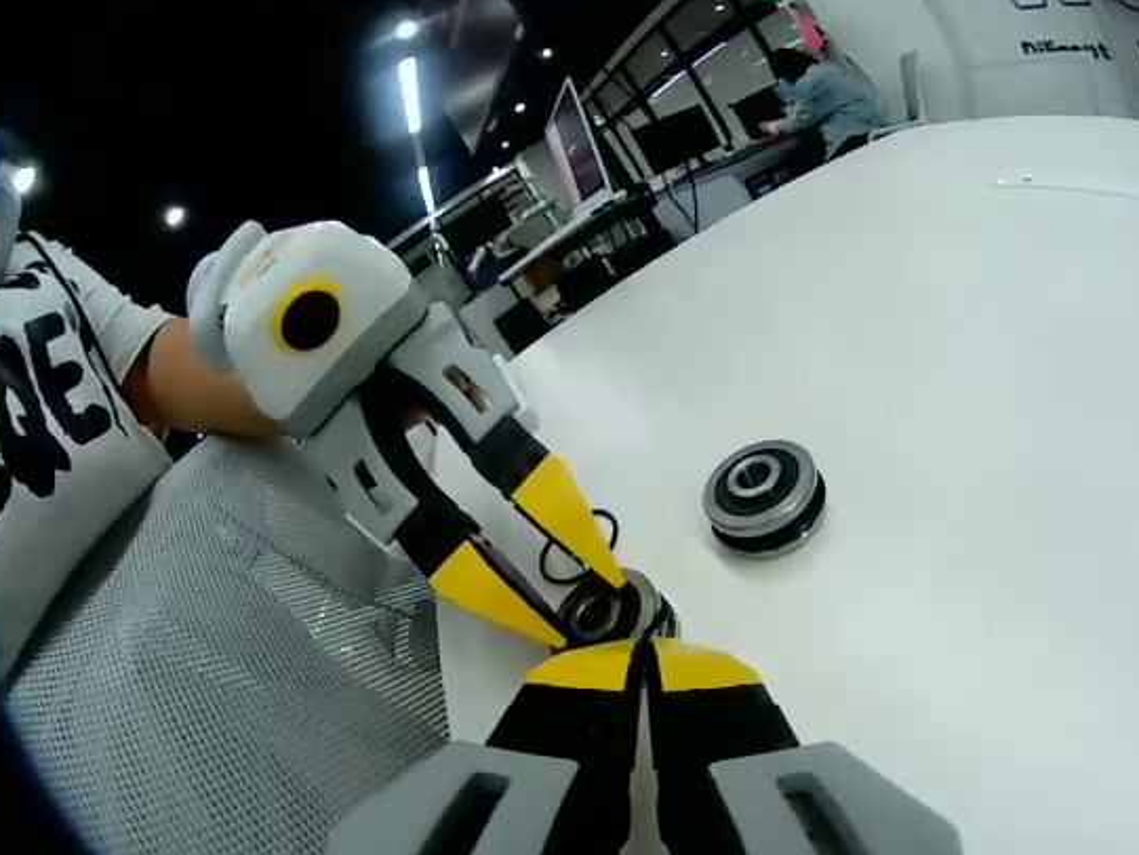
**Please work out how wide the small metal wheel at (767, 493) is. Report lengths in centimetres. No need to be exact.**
4

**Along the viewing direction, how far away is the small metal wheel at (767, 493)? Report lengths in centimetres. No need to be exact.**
14

